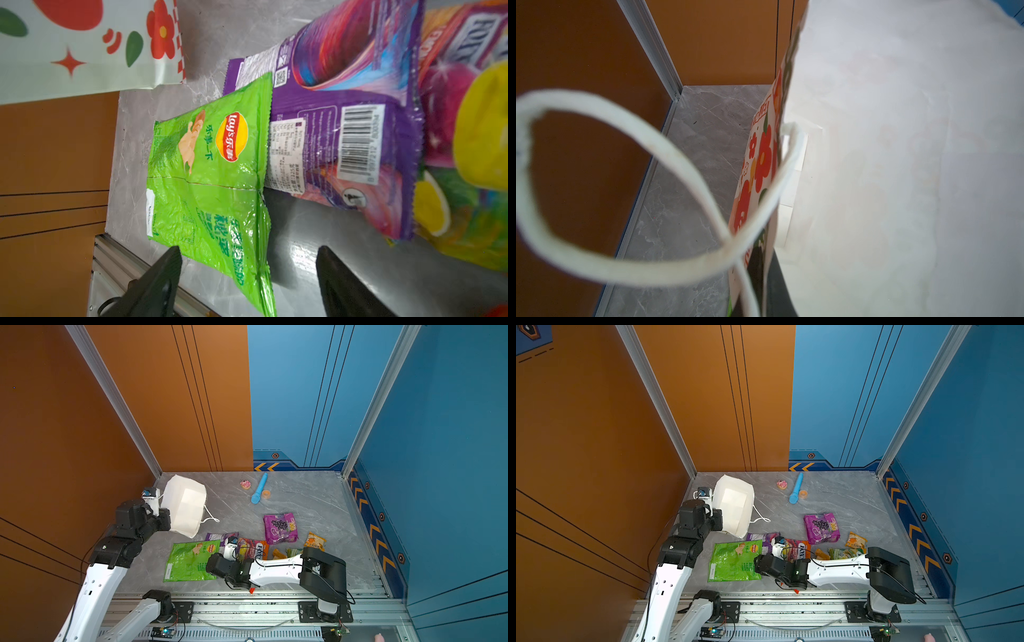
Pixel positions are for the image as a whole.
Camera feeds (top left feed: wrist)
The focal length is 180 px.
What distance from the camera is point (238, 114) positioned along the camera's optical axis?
151mm

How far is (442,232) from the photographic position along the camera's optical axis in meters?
0.082

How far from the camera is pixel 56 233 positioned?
1.252 ft

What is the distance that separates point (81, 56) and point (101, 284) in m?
0.458

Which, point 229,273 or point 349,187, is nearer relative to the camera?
point 349,187

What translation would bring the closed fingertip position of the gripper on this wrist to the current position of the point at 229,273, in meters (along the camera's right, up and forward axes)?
(-0.017, -0.061, 0.083)

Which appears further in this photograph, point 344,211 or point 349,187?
point 344,211

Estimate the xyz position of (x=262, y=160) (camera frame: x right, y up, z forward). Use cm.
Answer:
(1.2, -0.5, 13.5)

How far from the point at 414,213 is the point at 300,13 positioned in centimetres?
17.7

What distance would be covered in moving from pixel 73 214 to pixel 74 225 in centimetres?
2.2

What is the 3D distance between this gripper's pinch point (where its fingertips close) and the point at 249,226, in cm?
4.7

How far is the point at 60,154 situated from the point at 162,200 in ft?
1.041

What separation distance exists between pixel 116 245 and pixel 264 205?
38.5 centimetres

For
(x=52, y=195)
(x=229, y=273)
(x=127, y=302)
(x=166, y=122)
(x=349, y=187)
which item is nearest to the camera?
(x=127, y=302)

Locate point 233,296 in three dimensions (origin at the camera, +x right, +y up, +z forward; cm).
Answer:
(-1.4, -13.9, 18.5)

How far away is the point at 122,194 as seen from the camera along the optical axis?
0.366m

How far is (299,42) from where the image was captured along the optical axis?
4.90 inches

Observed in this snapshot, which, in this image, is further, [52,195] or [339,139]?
[52,195]

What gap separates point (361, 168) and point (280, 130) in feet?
0.184

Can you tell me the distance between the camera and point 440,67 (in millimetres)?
87

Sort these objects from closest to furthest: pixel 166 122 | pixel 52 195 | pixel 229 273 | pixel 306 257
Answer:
pixel 306 257 < pixel 229 273 < pixel 166 122 < pixel 52 195

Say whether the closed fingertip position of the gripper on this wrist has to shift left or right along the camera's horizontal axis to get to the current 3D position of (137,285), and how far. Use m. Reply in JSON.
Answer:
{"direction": "left", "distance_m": 0.041}

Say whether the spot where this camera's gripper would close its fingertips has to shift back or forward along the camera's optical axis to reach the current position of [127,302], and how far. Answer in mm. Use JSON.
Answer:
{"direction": "back", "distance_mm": 33}

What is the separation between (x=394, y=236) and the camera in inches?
3.36

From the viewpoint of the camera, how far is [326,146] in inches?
3.94

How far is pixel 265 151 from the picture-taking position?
0.133 meters

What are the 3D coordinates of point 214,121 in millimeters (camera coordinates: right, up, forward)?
(-32, 28, 173)
